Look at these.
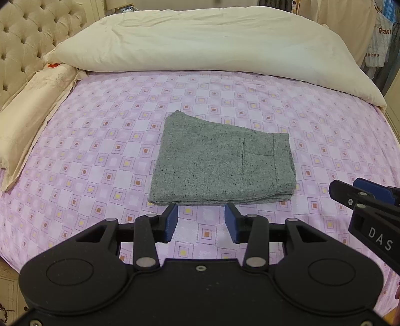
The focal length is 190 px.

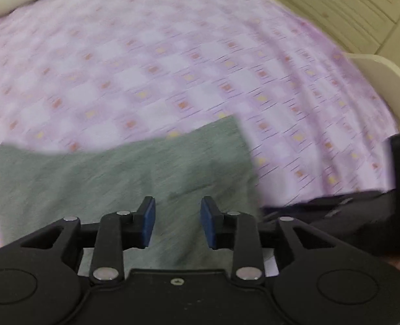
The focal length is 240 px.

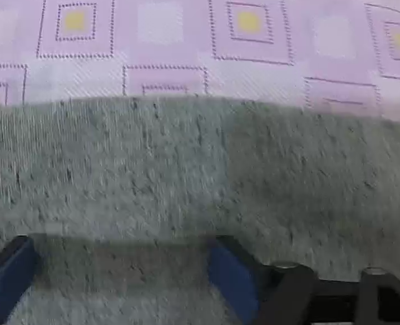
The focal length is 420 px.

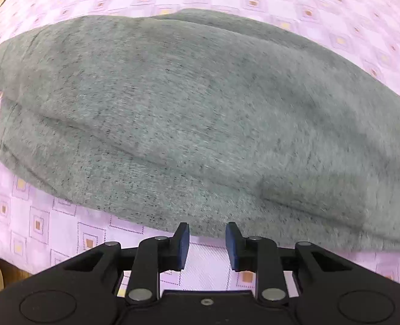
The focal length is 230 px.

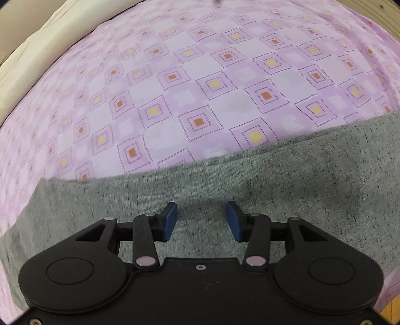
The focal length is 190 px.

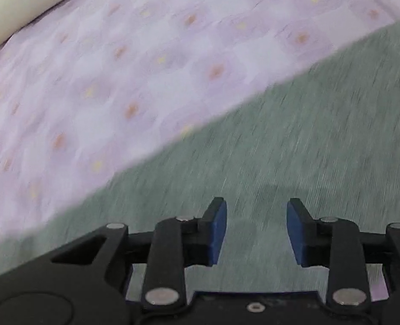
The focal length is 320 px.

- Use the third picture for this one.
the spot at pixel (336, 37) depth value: 19.6 cm.
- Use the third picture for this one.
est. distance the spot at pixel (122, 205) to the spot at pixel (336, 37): 13.5 cm.
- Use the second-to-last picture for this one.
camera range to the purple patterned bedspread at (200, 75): 22.0 cm.
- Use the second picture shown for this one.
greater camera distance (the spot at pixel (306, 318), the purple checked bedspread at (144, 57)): The purple checked bedspread at (144, 57).
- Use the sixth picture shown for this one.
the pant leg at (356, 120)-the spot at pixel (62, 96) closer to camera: The pant leg at (356, 120).
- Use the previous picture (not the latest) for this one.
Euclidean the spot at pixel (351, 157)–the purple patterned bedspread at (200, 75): 20.0 cm.
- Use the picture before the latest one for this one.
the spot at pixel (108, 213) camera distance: 16.7 cm.
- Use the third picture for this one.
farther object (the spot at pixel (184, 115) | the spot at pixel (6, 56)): The spot at pixel (6, 56).
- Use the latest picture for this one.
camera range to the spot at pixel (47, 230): 24.3 cm.
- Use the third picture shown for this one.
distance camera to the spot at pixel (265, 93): 18.1 cm.
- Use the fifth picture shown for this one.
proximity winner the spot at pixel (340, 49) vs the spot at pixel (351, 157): The spot at pixel (351, 157).
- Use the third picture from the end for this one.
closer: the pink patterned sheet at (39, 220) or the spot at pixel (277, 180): The spot at pixel (277, 180).
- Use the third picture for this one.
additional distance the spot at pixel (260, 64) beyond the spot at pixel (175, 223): 4.2 cm.
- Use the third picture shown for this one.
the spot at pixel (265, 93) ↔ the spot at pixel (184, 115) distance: 4.7 cm.
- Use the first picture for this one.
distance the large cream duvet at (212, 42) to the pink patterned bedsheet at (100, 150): 51.7 cm.
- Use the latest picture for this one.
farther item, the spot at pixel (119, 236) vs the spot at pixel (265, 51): The spot at pixel (265, 51).
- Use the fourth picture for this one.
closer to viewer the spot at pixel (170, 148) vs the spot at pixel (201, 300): The spot at pixel (201, 300).
